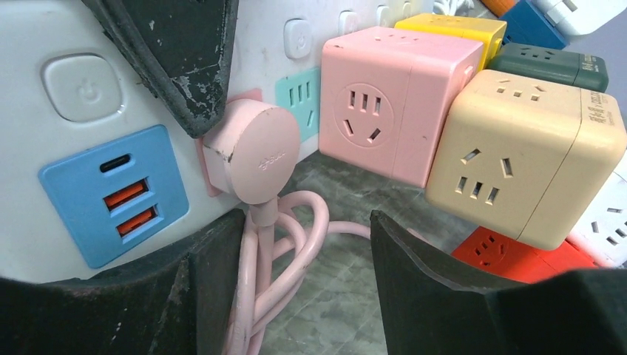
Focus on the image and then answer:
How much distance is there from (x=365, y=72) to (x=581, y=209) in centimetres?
9.8

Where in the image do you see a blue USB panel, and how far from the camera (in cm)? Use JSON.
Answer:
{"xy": [111, 196], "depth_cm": 9.0}

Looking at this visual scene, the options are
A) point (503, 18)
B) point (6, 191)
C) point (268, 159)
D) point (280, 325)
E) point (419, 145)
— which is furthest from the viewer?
point (503, 18)

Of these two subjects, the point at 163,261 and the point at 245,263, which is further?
the point at 245,263

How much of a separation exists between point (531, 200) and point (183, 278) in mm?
126

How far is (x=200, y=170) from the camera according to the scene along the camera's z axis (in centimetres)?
11.1

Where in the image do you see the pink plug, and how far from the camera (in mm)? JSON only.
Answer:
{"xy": [251, 159], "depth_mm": 105}

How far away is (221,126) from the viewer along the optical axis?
10.2 centimetres

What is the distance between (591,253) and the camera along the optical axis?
18.7 cm

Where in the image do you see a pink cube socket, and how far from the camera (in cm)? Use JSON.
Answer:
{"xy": [392, 111], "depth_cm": 13.9}

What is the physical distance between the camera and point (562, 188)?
116 mm

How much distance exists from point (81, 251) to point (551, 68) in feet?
0.738

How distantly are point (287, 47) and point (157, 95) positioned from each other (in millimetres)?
61

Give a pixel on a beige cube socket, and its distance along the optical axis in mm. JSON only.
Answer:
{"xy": [517, 163], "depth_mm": 121}

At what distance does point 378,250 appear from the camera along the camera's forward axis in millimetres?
126

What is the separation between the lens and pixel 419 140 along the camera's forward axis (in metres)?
0.138

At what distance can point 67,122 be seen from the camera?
7.5cm

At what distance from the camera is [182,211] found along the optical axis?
111mm

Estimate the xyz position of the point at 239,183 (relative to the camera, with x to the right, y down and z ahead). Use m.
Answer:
(-0.026, 0.002, 0.104)

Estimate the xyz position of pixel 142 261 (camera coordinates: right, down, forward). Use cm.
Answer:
(-4.7, 2.3, 8.5)

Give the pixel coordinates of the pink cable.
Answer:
(259, 288)

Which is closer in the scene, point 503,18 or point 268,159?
point 268,159
